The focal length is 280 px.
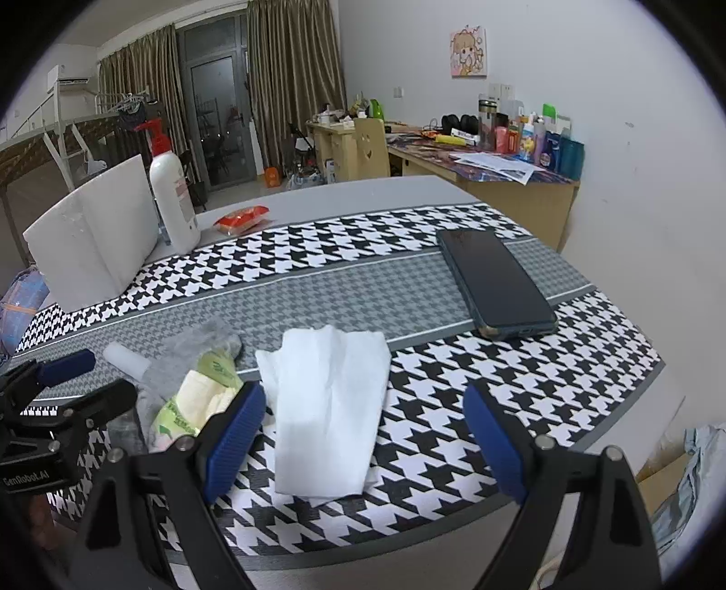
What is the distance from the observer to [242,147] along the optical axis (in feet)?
10.051

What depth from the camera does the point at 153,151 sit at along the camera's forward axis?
0.786ft

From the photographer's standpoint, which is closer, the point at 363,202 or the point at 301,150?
the point at 363,202

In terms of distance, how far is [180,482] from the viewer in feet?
0.172

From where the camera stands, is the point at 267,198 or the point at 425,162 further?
the point at 425,162

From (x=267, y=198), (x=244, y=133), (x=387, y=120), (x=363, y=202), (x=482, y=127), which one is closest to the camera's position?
(x=363, y=202)

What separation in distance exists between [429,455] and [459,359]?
0.074 meters

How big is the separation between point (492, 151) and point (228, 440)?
45.00 inches

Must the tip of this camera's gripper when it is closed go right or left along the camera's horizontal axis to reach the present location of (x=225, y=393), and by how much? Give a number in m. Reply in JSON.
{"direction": "left", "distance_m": 0.076}

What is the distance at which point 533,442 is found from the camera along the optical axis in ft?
0.225

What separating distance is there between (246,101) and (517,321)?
4030 millimetres

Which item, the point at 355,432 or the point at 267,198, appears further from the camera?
the point at 267,198

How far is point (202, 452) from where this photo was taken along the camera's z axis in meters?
0.066

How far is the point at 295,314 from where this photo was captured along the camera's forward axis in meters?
0.227

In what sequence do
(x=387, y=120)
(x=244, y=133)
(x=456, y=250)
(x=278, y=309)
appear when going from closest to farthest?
1. (x=278, y=309)
2. (x=456, y=250)
3. (x=387, y=120)
4. (x=244, y=133)

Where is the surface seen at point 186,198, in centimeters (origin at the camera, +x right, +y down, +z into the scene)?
(-24.4, -15.4, 30.6)

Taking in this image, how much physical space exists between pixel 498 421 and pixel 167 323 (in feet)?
0.921

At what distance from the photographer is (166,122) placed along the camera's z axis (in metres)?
2.209

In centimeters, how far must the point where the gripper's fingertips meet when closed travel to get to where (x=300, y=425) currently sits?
4.6

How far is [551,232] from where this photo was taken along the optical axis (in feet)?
2.681

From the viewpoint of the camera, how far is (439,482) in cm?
12.5

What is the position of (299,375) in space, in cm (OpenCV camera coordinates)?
(-4.0, 4.1, 16.6)

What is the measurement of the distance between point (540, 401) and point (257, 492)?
7.30 inches

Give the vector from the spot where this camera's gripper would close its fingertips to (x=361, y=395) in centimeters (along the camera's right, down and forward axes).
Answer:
(-0.2, 1.5, 3.2)

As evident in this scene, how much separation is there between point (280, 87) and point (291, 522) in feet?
12.857

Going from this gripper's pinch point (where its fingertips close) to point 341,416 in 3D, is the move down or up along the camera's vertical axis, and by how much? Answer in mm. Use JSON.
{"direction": "down", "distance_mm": 24}

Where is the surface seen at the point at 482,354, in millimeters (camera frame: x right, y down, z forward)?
(87, 33, 187)
